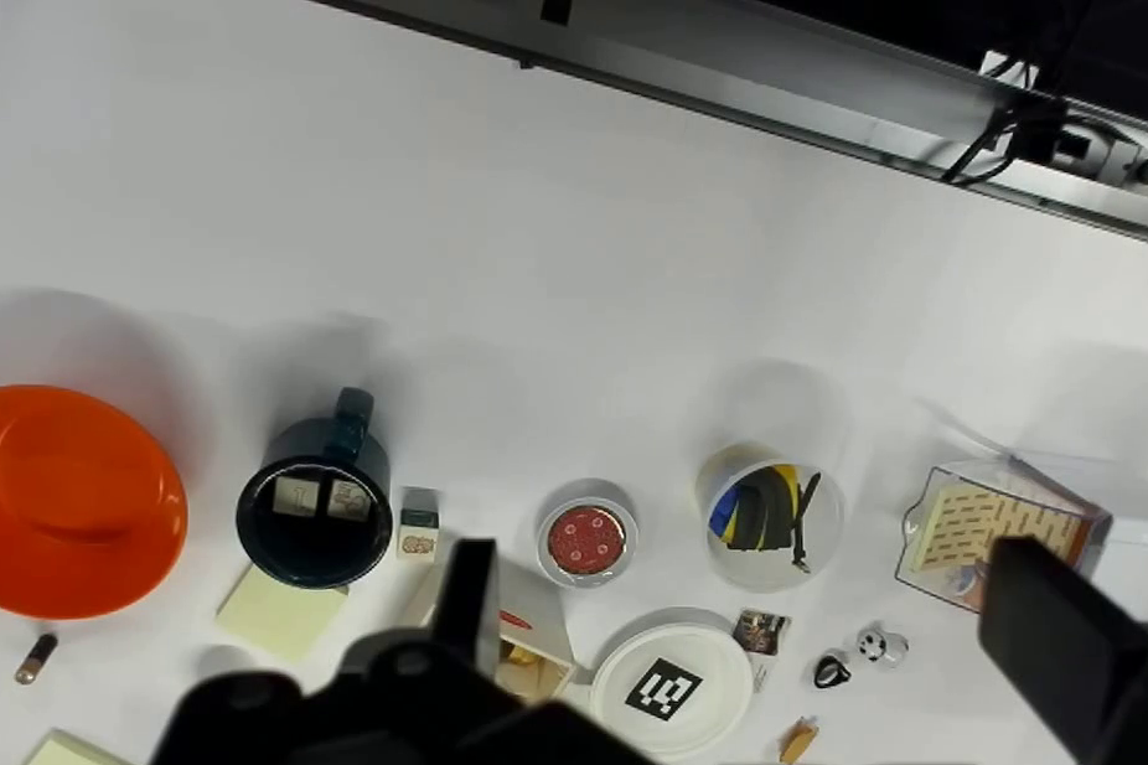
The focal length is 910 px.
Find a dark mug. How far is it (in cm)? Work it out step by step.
Position in the image: (315, 547)
Edge pixels: (306, 420), (319, 589)
Span in pixels = √((319 - 306)² + (589 - 420)²) = 169 px
Actual span ≈ 12.4 cm
Depth = focal length · actual span / span in pixels = 910 · 12.4 / 169 = 66.8 cm
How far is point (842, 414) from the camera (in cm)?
75.9
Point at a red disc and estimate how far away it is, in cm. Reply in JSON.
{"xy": [585, 541], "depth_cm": 75.7}
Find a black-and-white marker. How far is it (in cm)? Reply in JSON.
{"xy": [666, 689], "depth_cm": 83.7}
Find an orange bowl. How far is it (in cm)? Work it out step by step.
Position in the image: (45, 495)
Edge pixels: (17, 614), (73, 391)
Span in pixels = √((73 - 17)² + (614 - 391)²) = 230 px
Actual span ≈ 16.3 cm
Depth = focal length · actual span / span in pixels = 910 · 16.3 / 230 = 64.5 cm
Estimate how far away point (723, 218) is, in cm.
68.3
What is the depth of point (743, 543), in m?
0.762
